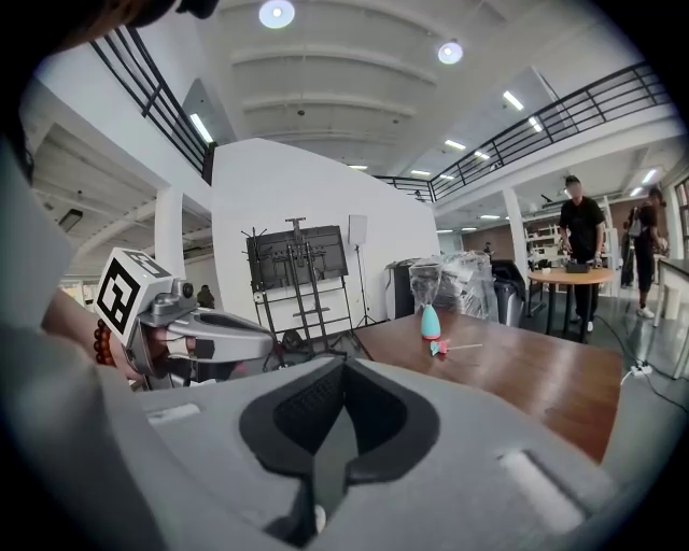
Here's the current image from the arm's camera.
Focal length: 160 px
<question>Who is nearer to the camera, pixel x=266, y=153 or pixel x=360, y=157?
A. pixel x=360, y=157 B. pixel x=266, y=153</question>
<answer>B</answer>
<question>Let me know the depth of pixel x=424, y=184.
A. 4.63 m B. 14.23 m C. 24.93 m D. 8.12 m</question>
<answer>A</answer>
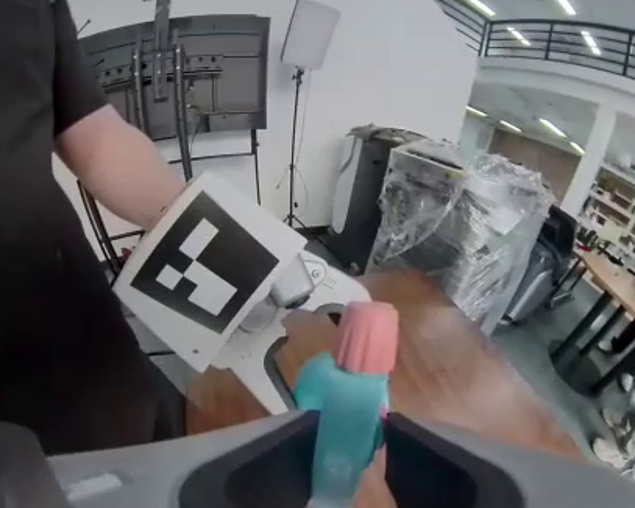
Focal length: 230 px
<question>Who is nearer to the camera, pixel x=498, y=306 or pixel x=197, y=265?
A. pixel x=498, y=306 B. pixel x=197, y=265</question>
<answer>B</answer>
<question>Let me know the depth of pixel x=372, y=195.
A. 0.78 m B. 0.23 m C. 0.42 m D. 1.44 m</question>
<answer>D</answer>
